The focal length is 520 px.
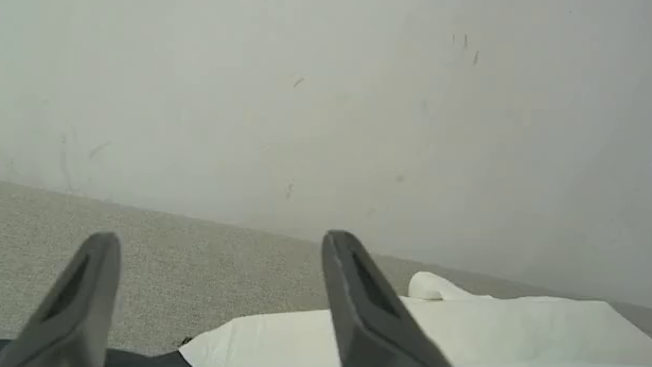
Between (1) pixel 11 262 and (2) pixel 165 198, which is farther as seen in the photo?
(2) pixel 165 198

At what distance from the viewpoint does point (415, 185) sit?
655 millimetres

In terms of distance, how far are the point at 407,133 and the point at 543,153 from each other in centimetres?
16.9

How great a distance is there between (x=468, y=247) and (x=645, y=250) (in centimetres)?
24.5

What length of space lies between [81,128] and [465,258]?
19.64 inches

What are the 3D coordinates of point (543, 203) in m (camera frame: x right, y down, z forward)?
(0.264, 0.024, 0.700)

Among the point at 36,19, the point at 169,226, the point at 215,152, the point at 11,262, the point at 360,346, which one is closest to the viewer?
the point at 360,346

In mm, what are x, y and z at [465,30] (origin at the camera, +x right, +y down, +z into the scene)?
(146, -163, 586)

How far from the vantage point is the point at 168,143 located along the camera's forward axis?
0.571m

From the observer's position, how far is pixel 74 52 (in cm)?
51.0

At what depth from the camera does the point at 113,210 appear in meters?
0.436

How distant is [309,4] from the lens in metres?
0.540

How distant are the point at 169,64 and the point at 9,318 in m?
0.336

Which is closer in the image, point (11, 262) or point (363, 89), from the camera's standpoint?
point (11, 262)

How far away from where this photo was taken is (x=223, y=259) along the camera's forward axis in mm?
408

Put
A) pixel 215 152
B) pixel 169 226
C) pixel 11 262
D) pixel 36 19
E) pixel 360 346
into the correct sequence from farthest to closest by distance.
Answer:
1. pixel 215 152
2. pixel 36 19
3. pixel 169 226
4. pixel 11 262
5. pixel 360 346

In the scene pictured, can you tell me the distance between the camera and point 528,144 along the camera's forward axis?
2.166ft

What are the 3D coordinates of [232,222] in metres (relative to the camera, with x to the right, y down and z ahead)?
(-0.113, 0.047, 0.627)

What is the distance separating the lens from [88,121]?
54.2 centimetres

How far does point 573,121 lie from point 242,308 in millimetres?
483

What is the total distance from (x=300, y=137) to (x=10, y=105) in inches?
12.57

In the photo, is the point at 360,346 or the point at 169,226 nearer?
the point at 360,346

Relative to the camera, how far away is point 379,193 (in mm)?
650
